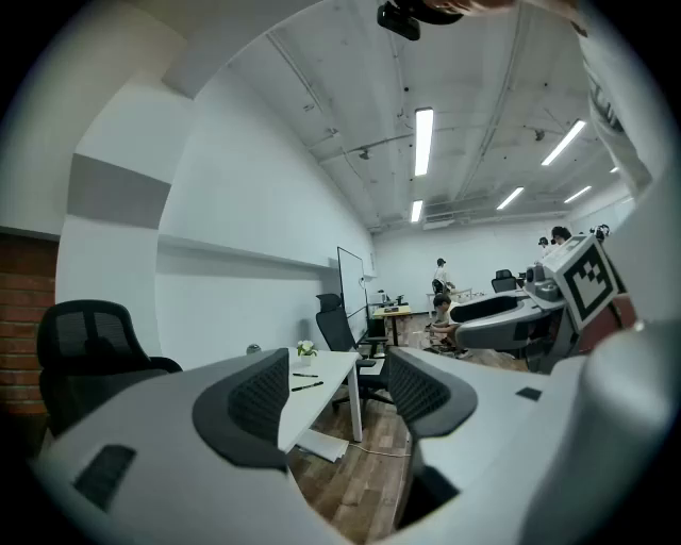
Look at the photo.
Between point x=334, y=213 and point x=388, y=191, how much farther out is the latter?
0.93 meters
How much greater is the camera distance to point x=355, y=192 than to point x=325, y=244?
1.14 meters
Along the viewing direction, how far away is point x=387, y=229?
5.01 meters
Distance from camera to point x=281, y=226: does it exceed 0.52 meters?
Yes
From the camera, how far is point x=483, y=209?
3.62 meters
